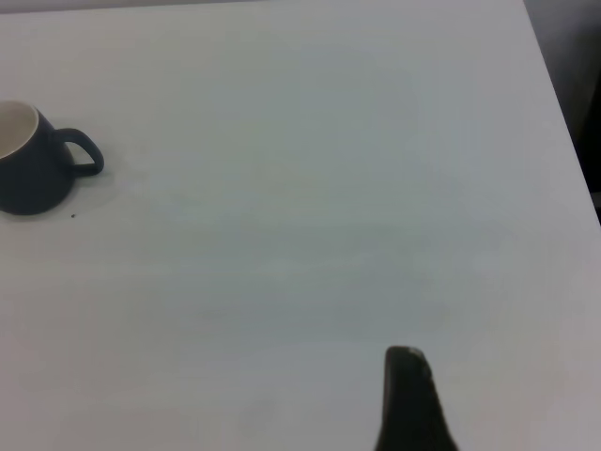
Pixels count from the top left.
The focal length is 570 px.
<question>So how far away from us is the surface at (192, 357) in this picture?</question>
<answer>19.3 inches</answer>
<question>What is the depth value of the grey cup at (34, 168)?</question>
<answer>21.0 inches</answer>
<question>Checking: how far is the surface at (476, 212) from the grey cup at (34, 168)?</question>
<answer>16.4 inches</answer>
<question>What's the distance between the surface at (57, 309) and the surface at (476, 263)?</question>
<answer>15.1 inches</answer>
